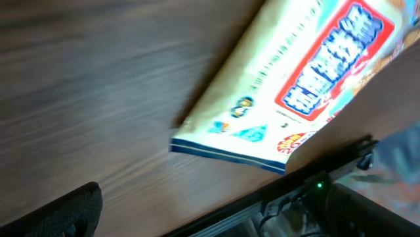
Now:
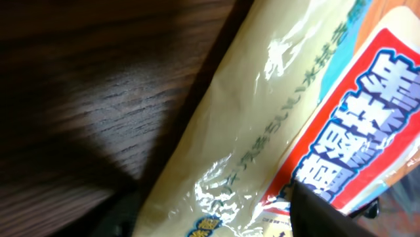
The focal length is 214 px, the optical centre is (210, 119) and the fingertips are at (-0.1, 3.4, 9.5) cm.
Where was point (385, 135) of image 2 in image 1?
[352, 58]
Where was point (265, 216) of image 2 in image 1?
[279, 109]
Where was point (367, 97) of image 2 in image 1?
[343, 32]
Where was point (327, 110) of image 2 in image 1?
[320, 39]
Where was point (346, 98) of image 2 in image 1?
[332, 32]
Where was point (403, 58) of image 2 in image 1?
[365, 10]
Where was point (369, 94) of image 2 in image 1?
[345, 31]
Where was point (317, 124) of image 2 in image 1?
[314, 47]
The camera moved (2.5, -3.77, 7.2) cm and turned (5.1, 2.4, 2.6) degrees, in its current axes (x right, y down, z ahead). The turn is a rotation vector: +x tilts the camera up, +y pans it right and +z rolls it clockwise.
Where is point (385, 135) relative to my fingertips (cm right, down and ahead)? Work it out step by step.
Match in image 1: (352, 58)
Lens distortion: small
Corrected for the turn = (352, 58) rotated by (-5.1, -2.4, -2.6) degrees = (334, 74)
Shift in y = 74 - 135 = -61 px
Pixels from centre = 74 - 119 = -45 px
Depth = (focal length × move down - pixels from centre × move ahead) / shift = (214 × (-3.77) - (-45) × 7.2) / (-61) = (-806.78 - (-324)) / (-61) = -482.78 / (-61) = 7.9 cm
Right of the camera = (x - centre x) × depth / focal length = (385 - 210) × 7.9 / 214 = 6.5 cm
Down from the camera = (y - centre y) × depth / focal length = (135 - 119) × 7.9 / 214 = 0.6 cm
From the fingertips = (right, down, depth) - fingertips = (6.5, 0.6, 7.9) - (-0.1, 3.4, 9.5) = (6.6, -2.8, -1.6) cm
Between the fingers? no
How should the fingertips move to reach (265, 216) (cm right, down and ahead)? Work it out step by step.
Match in image 1: (279, 109)
Lens distortion: small
Corrected for the turn = (279, 109) rotated by (-5.1, -2.4, -2.6) degrees = (269, 125)
Shift in y = 125 - 216 = -91 px
Pixels from centre = 125 - 119 = 6 px
Depth = (focal length × move down - pixels from centre × move ahead) / shift = (214 × (-3.77) - 6 × 7.2) / (-91) = (-806.78 - 43.2) / (-91) = -849.98 / (-91) = 9.3 cm
Right of the camera = (x - centre x) × depth / focal length = (265 - 210) × 9.3 / 214 = 2.4 cm
Down from the camera = (y - centre y) × depth / focal length = (216 - 119) × 9.3 / 214 = 4.2 cm
From the fingertips = (right, down, depth) - fingertips = (2.4, 4.2, 9.3) - (-0.1, 3.4, 9.5) = (2.5, 0.8, -0.2) cm
Between the fingers? maybe
